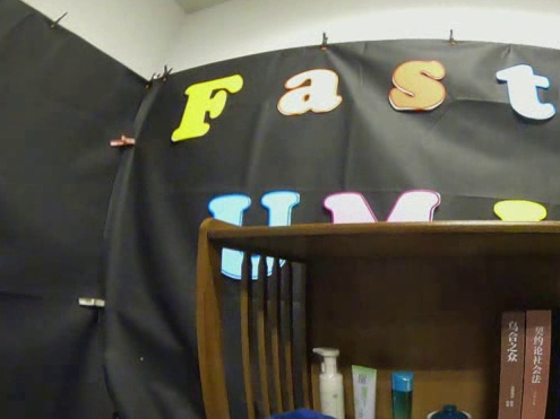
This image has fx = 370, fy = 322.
Of the top shelf @ [433, 233] and the teal bottle @ [402, 399], the more distant from the viewpoint is the teal bottle.
The white pump bottle @ [328, 384] appears at a camera distance of 58.9 cm.
Comparing the spot at [115, 207] and the spot at [455, 185], the more distant object is the spot at [115, 207].
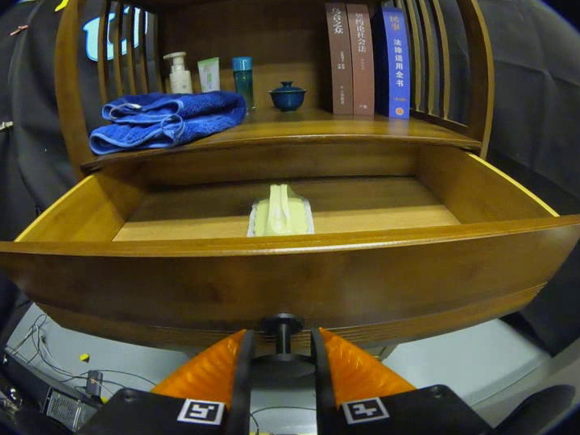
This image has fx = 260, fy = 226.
Of the white pump bottle @ [178, 74] and the small dark knob @ [283, 328], the more distant from the viewpoint is the white pump bottle.
The pale yellow-green packet @ [279, 210] appears at a camera distance of 27.8 cm.
Comparing the teal bottle @ [243, 80] and the folded blue towel @ [167, 121], the more distant object is the teal bottle.
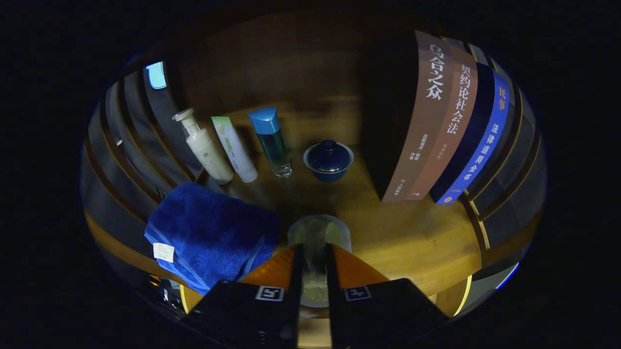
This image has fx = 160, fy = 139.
Of the spot at [280, 279] and the spot at [385, 174], the more distant from the viewpoint is the spot at [385, 174].
The wooden countertop @ [415, 244] appears at a camera distance of 16.7 cm.
Comparing the spot at [258, 137] and the spot at [248, 210], the more distant object is the spot at [258, 137].
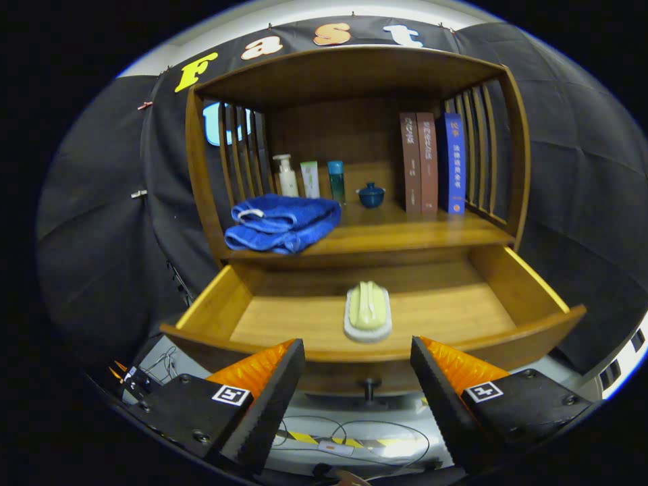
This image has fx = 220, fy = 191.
Of the pale green brush @ [367, 310] and the countertop @ [407, 232], the more distant from the viewpoint is the countertop.
The spot at [490, 243] appears at a camera distance of 28.7 cm.
Comparing the spot at [439, 330] and the spot at [304, 195], the more distant object is the spot at [304, 195].
